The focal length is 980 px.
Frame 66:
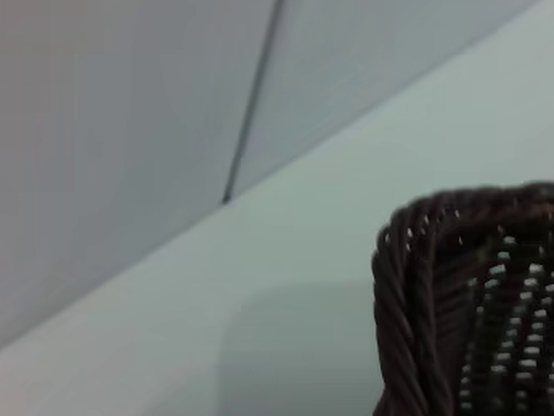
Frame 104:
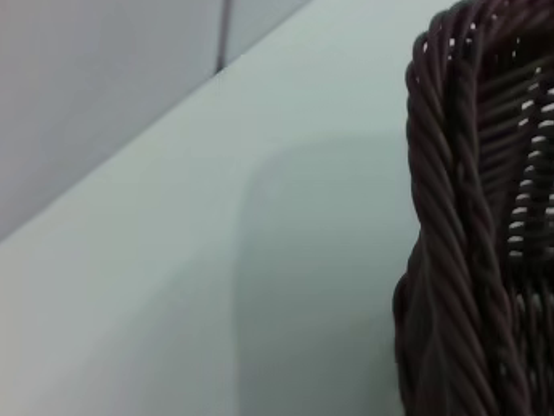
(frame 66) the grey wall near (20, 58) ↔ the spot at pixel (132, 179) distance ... 4 inches.
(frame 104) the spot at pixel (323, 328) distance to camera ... 14 inches.
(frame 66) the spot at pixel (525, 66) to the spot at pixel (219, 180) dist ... 9 inches.
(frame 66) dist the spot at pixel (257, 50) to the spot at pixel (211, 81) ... 1 inch.
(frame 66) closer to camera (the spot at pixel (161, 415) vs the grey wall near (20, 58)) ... The grey wall near (20, 58).
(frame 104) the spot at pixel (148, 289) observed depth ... 14 inches.
